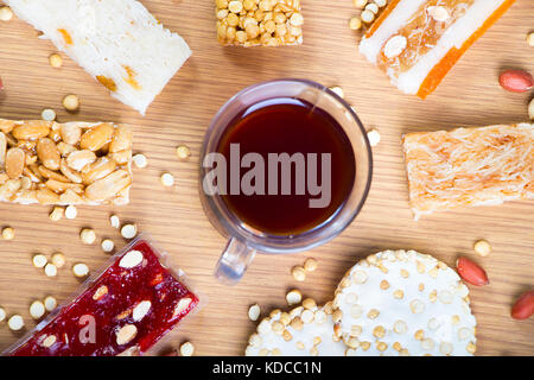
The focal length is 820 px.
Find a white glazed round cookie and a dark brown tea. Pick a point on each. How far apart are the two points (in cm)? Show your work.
White glazed round cookie: pixel (404, 308), depth ≈ 37.9 cm
Dark brown tea: pixel (303, 178), depth ≈ 36.3 cm
Gap in the image plane ≈ 7.6 cm
Depth gap = 37.9 − 36.3 = 1.6 cm
Total distance = √(gap in the image plane² + depth gap²) = √(7.6² + 1.6²) = 7.8 cm
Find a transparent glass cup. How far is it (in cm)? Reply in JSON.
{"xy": [259, 239], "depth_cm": 35.2}
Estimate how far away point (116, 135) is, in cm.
36.7
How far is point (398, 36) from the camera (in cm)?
37.3
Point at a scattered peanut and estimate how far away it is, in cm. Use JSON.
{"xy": [471, 272], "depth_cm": 37.9}
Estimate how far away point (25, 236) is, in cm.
37.9
